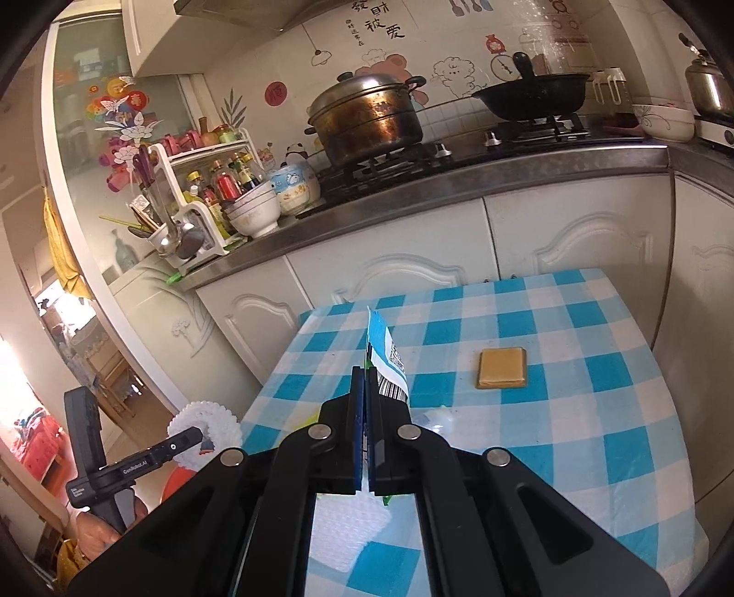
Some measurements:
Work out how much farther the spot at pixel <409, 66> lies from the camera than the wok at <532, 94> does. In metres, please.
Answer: 0.297 meters
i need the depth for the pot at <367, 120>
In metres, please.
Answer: 0.523 meters
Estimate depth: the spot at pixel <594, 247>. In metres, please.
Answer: 0.385 meters
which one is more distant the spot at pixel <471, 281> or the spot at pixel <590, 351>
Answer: the spot at pixel <471, 281>
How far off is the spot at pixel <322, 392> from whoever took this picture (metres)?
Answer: 0.403 meters
